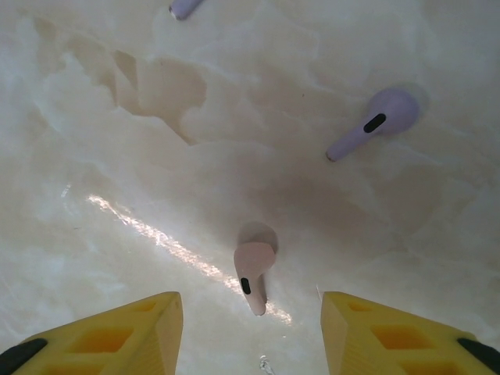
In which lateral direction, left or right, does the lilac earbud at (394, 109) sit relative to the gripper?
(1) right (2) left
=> (1)
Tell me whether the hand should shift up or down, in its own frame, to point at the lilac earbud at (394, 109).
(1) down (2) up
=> (2)
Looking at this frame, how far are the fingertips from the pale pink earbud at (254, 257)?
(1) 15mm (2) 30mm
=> (2)
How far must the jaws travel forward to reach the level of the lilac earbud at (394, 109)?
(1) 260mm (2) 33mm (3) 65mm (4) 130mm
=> (2)
